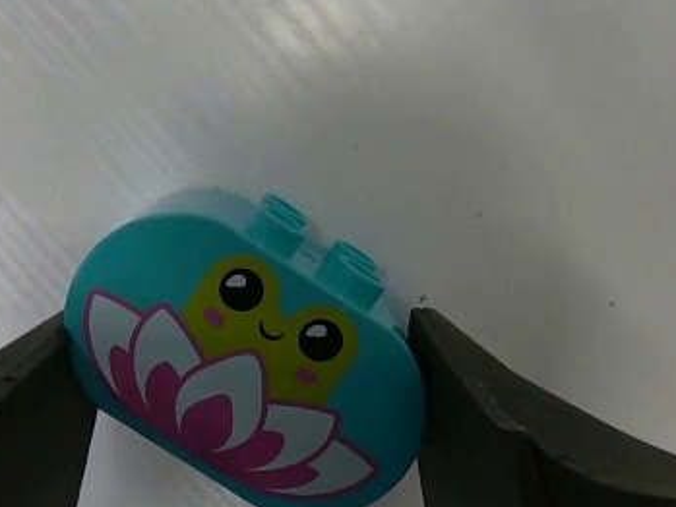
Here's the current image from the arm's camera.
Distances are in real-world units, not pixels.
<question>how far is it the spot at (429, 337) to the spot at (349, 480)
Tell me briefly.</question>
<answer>roughly 2.7 centimeters</answer>
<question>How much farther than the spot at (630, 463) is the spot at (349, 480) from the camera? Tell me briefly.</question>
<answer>Just about 4.9 centimeters.</answer>
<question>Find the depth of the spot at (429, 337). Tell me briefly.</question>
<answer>Around 12.9 centimeters.</answer>
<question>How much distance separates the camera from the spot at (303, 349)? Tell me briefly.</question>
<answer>Maybe 12.1 centimeters.</answer>
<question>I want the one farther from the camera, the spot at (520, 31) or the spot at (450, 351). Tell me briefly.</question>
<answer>Looks like the spot at (520, 31).</answer>
